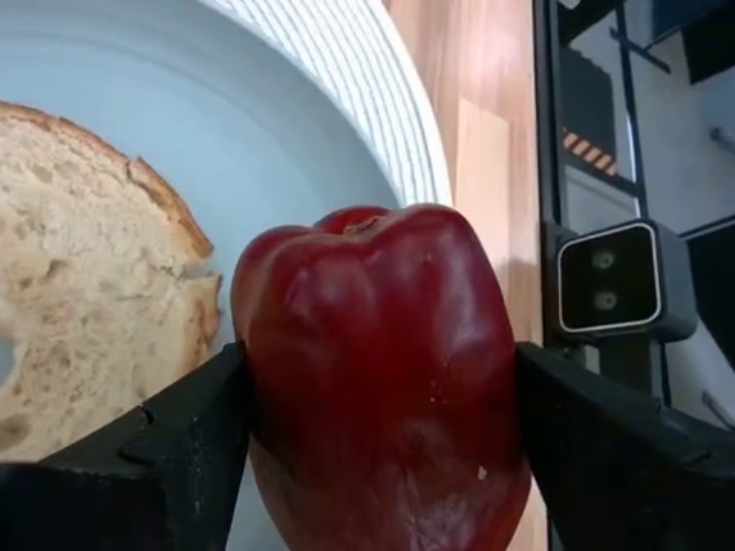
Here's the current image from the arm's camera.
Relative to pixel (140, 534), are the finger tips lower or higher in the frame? Higher.
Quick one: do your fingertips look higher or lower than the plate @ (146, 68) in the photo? Lower.
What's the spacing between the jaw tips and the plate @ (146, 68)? 12 cm.
